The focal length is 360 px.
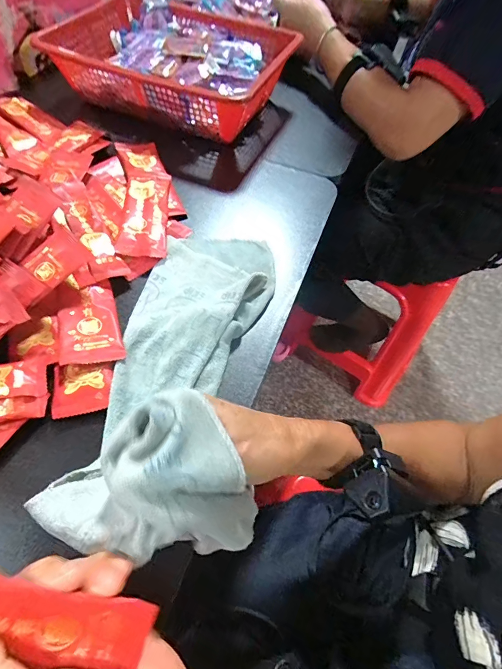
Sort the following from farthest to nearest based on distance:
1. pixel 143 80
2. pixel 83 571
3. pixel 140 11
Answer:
pixel 140 11 > pixel 143 80 > pixel 83 571

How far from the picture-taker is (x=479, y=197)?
0.627 meters

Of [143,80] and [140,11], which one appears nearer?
[143,80]

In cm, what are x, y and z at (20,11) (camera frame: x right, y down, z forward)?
(-31.6, -44.0, 50.4)

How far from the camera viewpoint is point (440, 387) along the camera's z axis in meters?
1.169

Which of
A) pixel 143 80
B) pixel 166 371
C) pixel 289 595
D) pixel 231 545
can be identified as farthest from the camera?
pixel 143 80

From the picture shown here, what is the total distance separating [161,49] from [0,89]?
0.232 metres

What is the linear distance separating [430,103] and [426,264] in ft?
1.134

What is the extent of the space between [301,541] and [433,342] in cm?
105.9

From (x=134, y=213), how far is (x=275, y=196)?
178 millimetres

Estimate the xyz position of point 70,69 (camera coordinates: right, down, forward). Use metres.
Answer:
(-0.230, -0.335, 0.467)

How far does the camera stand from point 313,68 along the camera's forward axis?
598 millimetres

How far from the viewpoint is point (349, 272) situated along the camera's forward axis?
796 millimetres

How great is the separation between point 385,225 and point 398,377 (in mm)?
490

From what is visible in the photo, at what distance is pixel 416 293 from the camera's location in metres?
0.811

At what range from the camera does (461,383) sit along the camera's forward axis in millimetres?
1190

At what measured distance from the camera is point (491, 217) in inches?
26.28

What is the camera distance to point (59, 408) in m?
0.263

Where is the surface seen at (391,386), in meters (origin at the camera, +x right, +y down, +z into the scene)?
(0.407, 0.155, 1.057)

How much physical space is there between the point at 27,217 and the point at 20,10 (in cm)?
40.1

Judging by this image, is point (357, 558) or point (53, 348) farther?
point (357, 558)

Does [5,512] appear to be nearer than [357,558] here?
Yes

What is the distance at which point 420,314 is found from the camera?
86.3cm
